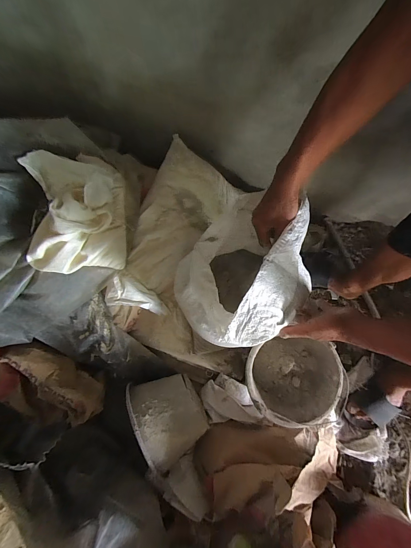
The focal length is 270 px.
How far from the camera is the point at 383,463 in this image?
2.611 ft

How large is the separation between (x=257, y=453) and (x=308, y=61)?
3.064ft

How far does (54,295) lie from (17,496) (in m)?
0.49

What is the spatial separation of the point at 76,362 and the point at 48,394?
110 mm

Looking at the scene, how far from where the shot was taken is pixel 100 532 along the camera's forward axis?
2.178ft

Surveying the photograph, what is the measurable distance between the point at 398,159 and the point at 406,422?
2.578 ft

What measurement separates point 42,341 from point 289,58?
97.4 cm

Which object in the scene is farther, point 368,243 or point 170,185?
point 368,243

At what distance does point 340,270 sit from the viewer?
91.8cm

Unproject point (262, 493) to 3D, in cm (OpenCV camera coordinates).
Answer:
(13.2, 50.8, 61.2)

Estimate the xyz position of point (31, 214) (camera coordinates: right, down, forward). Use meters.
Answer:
(-0.494, -0.170, 0.753)

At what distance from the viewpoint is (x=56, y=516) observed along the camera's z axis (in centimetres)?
63.4

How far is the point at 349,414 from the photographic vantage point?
2.702ft

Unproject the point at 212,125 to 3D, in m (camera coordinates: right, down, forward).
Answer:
(0.021, -0.418, 0.746)

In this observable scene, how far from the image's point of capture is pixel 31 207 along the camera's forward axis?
751 mm

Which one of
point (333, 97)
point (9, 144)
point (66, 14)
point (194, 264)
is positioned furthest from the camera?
point (9, 144)

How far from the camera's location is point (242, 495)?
63.0 centimetres

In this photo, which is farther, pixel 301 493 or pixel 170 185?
pixel 170 185

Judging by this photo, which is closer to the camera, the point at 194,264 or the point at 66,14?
the point at 194,264

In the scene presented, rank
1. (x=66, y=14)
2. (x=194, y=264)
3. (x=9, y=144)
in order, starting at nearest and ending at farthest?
(x=194, y=264), (x=66, y=14), (x=9, y=144)

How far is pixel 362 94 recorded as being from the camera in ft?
1.05

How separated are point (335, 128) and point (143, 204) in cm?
54.5

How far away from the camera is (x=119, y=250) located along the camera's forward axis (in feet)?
2.35
